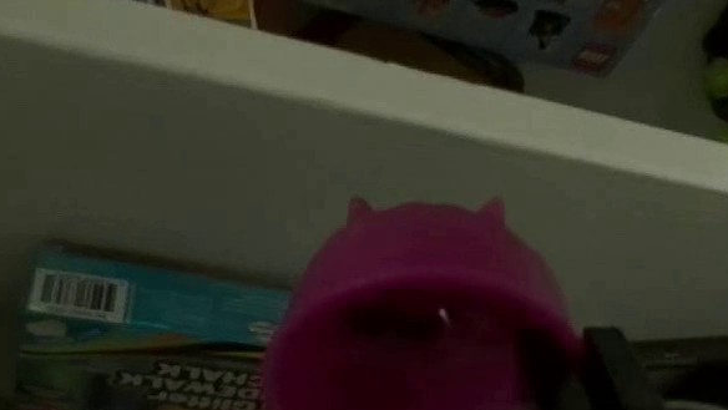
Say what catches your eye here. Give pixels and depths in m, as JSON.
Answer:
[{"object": "pink cup", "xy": [413, 347], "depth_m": 0.184}, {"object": "sidewalk chalk box", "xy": [146, 359], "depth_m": 0.279}]

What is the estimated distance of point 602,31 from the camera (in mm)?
526

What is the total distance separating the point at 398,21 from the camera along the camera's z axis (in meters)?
0.519

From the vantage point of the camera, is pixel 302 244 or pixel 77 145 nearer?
pixel 77 145

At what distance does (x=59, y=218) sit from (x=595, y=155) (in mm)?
155

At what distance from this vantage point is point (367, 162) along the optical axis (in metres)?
0.255

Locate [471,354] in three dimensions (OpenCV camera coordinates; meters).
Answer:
(0.022, 0.030, 0.181)

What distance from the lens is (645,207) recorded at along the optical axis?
277 mm

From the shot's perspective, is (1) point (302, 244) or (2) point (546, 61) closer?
(1) point (302, 244)

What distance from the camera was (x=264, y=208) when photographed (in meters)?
0.269

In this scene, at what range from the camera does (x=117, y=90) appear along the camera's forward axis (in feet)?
0.756

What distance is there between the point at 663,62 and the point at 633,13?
0.336 feet

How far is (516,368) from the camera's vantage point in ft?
0.536

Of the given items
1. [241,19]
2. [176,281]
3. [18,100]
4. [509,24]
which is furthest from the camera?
[509,24]

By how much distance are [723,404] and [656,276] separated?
8.8 centimetres

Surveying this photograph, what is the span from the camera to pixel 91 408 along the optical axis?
0.989 ft

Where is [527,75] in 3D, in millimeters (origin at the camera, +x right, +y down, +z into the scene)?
(100, -79, 560)

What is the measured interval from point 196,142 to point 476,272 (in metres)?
0.115
